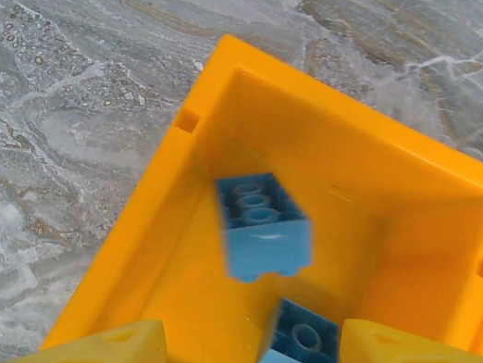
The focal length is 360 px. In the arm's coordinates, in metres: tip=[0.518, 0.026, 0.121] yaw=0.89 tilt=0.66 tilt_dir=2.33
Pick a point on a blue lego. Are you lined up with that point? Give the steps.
Blue lego: at (297, 355)
Spot straight below the gripper: (233, 310)
Error right in the image ≈ 0.025 m
Error up in the image ≈ -0.015 m
Image right, in the arm's axes = (cos(yaw), sin(yaw)) = (cos(0.89), sin(0.89)) = (0.629, 0.777)
Image up, in the arm's axes = (-sin(yaw), cos(yaw)) = (-0.777, 0.629)
Move = error right × image right + error up × image up = 0.025 × (0.629, 0.777) + (-0.015) × (-0.777, 0.629) = (0.027, 0.010) m
Goal = tip + move = (0.518, 0.026) + (0.027, 0.010) = (0.545, 0.036) m
Distance to move = √(0.027² + 0.010²) = 0.029 m
Lined up (within 0.02 m)? 0.029 ≥ 0.02, so no
